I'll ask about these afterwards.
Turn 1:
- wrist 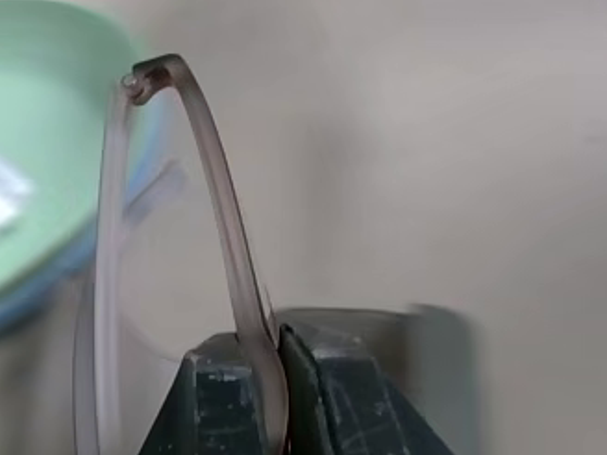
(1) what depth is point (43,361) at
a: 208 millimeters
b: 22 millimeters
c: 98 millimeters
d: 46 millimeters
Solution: a: 208 millimeters
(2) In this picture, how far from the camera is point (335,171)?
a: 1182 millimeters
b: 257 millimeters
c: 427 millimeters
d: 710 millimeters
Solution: b: 257 millimeters
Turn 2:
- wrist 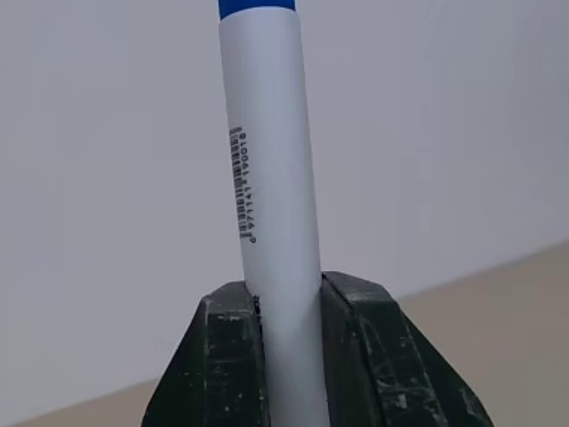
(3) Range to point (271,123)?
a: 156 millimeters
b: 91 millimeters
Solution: b: 91 millimeters
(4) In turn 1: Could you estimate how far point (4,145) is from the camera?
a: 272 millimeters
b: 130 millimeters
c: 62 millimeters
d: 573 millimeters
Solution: a: 272 millimeters
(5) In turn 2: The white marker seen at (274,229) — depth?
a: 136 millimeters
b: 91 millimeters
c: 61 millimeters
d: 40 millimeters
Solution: b: 91 millimeters
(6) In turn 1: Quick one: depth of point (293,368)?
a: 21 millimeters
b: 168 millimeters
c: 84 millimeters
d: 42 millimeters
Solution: c: 84 millimeters
